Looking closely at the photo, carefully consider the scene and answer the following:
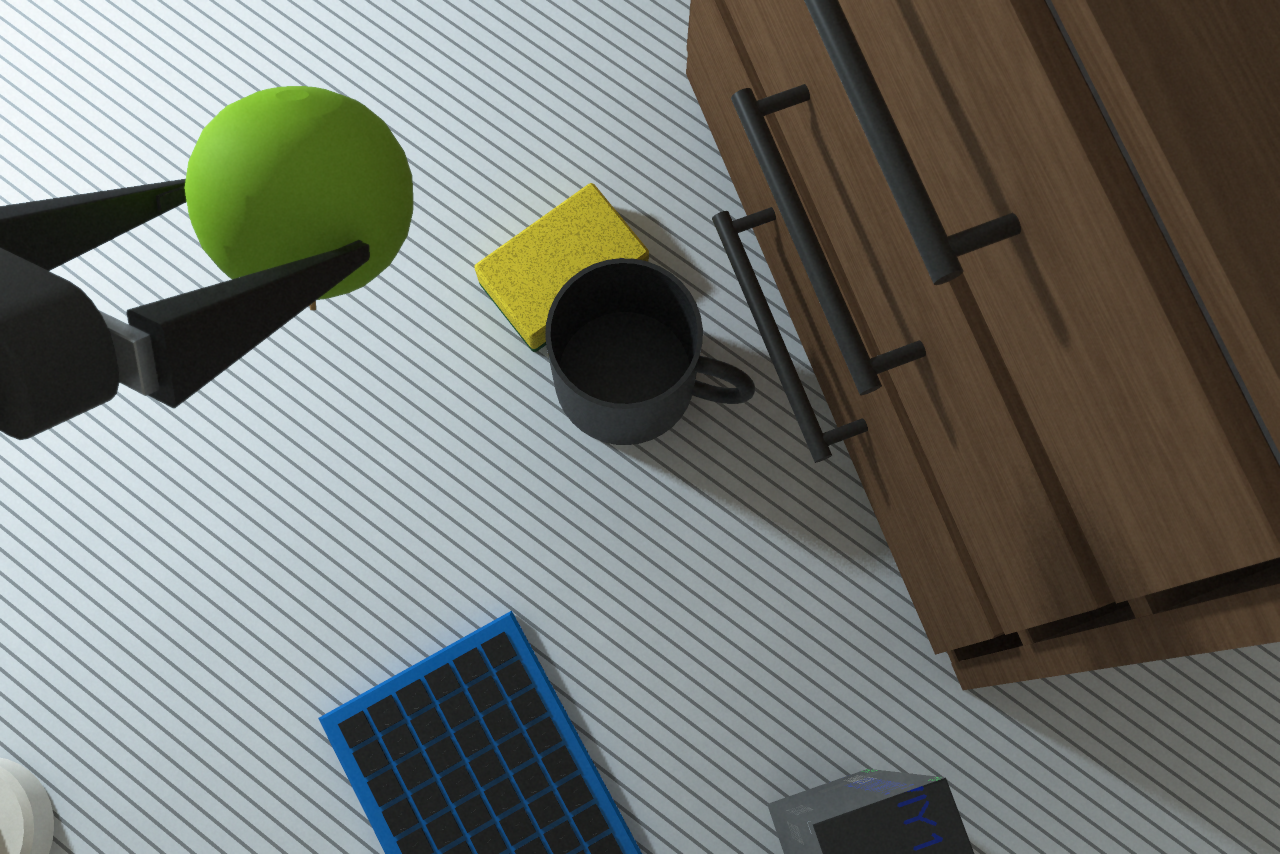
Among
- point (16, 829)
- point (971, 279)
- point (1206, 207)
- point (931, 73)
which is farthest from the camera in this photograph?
point (16, 829)

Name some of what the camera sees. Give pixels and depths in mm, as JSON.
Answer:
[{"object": "sponge", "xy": [554, 259], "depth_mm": 834}]

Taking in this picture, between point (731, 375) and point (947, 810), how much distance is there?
27.9 centimetres

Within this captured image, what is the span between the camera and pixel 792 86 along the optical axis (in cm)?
65.9

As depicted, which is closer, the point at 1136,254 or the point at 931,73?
the point at 1136,254

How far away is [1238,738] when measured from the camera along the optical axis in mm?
801

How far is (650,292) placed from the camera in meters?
0.81

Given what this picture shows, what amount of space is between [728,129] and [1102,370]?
427 mm

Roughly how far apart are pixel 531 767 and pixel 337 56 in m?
0.49

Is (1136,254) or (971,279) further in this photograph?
(971,279)

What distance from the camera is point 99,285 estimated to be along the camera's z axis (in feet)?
2.83

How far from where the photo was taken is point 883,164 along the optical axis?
466 mm

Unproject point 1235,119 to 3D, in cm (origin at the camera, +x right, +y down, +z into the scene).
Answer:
(17.1, -8.8, 38.2)

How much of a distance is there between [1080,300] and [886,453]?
30.5 cm

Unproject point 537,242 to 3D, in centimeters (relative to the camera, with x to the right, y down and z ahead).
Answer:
(-6.5, -11.6, 83.7)

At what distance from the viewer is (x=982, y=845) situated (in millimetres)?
786

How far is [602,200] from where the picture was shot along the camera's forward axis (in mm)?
844

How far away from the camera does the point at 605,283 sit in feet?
2.62
